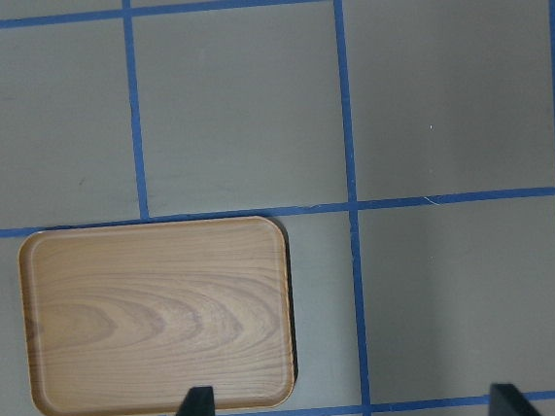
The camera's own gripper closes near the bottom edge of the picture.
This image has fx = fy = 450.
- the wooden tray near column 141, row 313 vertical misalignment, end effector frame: down by 3 in
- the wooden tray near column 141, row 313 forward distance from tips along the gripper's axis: 14 in
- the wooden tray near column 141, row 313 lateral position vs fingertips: left by 9 in
